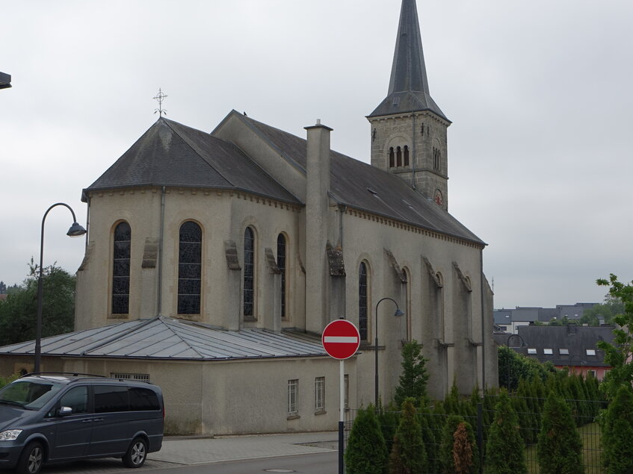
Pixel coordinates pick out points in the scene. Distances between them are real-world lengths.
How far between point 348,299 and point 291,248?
12.1 ft

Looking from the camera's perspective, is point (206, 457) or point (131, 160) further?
point (131, 160)

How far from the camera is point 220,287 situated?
32.4 meters

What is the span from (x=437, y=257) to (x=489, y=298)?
10.1 m

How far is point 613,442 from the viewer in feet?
44.1

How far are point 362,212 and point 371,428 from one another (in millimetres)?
27080

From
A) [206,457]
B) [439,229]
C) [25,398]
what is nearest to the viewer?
[25,398]

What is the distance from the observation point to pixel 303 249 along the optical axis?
1472 inches

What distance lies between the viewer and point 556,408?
13366mm

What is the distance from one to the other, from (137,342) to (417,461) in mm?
16731

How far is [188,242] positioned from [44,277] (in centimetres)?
2049

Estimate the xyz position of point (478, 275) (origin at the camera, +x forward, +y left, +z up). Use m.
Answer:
(56.56, -11.31, -2.65)

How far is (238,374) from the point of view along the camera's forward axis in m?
26.7

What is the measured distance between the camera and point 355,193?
138ft

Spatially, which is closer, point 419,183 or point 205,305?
point 205,305

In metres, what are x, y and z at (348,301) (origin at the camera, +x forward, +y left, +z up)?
(38.06, -1.51, -3.08)

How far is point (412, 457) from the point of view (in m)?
12.9

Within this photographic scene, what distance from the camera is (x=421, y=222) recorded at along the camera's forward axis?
4753cm

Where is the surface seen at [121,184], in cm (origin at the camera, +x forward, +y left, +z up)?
(3320, 821, 220)

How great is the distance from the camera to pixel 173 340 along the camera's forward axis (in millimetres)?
27377

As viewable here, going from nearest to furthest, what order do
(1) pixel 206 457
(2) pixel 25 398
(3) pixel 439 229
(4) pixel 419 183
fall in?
1. (2) pixel 25 398
2. (1) pixel 206 457
3. (3) pixel 439 229
4. (4) pixel 419 183

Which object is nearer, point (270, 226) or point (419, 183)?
point (270, 226)

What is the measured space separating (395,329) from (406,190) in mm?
16909
